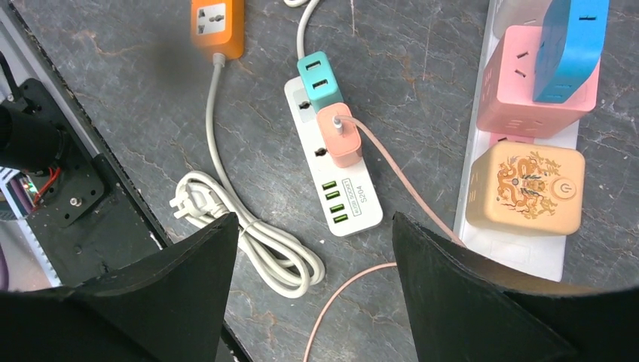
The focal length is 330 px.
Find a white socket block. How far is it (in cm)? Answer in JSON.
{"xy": [212, 14], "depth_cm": 34.7}
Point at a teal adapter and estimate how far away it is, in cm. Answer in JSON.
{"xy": [322, 92], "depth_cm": 25.9}
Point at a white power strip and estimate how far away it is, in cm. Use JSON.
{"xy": [344, 186], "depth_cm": 28.9}
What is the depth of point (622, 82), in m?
0.290
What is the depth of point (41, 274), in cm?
36.6
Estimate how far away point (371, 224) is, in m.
0.279
